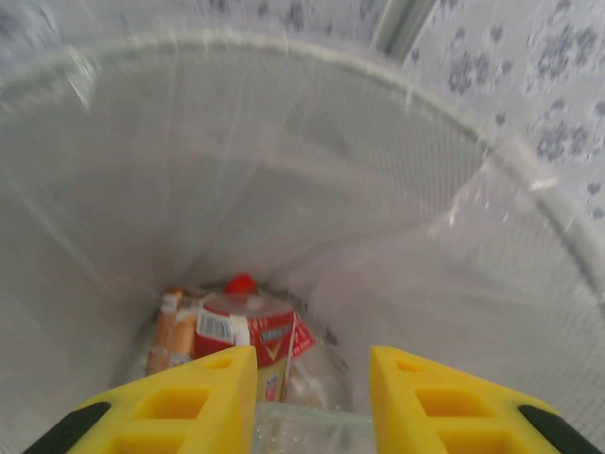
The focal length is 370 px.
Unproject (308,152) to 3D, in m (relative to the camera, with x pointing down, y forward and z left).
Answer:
(-0.045, 0.221, -0.001)

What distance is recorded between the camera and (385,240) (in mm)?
220

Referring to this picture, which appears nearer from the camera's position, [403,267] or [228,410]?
[228,410]

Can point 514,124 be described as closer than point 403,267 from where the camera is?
No

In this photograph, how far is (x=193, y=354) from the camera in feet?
0.980

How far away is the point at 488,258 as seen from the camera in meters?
0.170

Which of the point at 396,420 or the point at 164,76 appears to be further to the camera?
the point at 164,76

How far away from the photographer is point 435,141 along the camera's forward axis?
17.8 cm

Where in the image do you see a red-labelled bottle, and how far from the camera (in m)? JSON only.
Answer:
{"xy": [250, 335], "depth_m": 0.254}

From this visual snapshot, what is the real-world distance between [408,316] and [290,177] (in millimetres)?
115

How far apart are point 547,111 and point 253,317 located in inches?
13.37

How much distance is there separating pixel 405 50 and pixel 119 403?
43.6 centimetres

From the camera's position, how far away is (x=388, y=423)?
76 mm

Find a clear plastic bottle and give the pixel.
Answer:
(302, 427)

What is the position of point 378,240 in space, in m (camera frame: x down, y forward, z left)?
(0.008, 0.225, -0.043)

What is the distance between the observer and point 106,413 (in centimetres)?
6.0

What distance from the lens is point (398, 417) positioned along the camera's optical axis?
0.217ft

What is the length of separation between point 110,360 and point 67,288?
4.57 inches

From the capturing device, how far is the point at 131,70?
14.8cm
